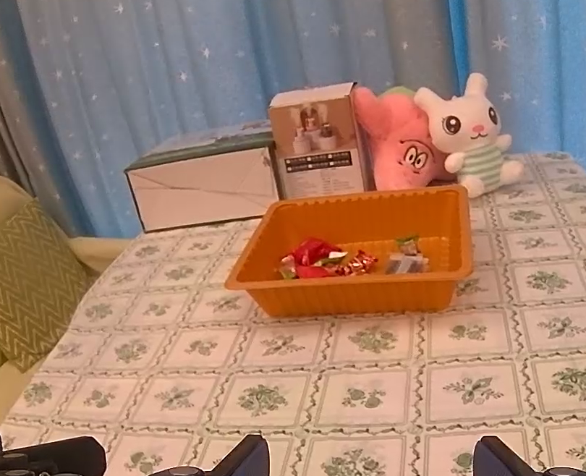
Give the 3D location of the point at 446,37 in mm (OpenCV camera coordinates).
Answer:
(271, -381, 939)

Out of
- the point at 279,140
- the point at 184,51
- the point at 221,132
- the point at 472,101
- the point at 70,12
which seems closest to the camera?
the point at 472,101

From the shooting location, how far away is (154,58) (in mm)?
1296

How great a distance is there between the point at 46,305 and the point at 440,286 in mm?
1218

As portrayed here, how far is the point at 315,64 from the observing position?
3.714 feet

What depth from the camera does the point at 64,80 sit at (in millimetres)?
1474

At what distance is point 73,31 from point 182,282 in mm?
1024

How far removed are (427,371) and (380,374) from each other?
0.155 feet

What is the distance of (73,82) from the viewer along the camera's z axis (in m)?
1.471

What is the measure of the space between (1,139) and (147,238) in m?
1.067

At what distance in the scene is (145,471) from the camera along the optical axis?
0.463m

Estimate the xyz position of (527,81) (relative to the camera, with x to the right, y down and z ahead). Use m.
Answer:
(0.423, -0.305, 0.916)

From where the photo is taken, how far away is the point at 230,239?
0.872m

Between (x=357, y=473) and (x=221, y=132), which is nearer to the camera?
(x=357, y=473)

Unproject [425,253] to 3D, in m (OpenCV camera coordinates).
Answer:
(0.170, 0.019, 0.689)

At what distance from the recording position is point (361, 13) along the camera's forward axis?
103.8cm

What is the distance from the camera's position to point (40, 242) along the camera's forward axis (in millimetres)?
1477

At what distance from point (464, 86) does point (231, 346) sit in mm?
677

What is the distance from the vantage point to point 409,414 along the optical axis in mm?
454

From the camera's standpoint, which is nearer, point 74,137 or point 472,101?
point 472,101

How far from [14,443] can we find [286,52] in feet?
3.149

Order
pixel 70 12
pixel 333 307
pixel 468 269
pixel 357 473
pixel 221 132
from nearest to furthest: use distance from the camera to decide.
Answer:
1. pixel 357 473
2. pixel 468 269
3. pixel 333 307
4. pixel 221 132
5. pixel 70 12

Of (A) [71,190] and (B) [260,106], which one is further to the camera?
(A) [71,190]
